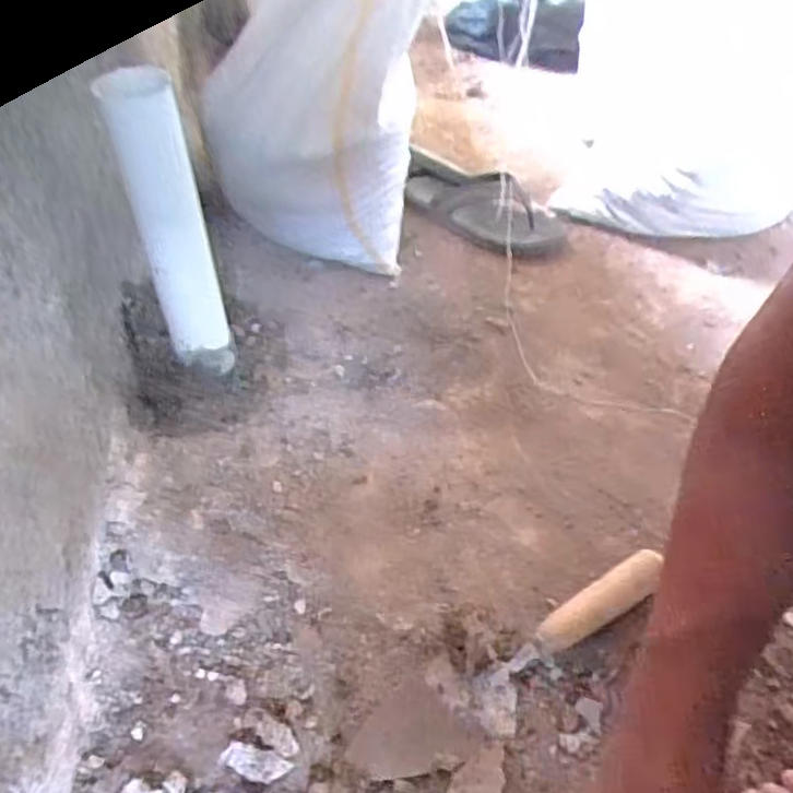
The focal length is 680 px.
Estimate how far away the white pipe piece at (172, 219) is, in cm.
63.6
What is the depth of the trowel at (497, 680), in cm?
57.1
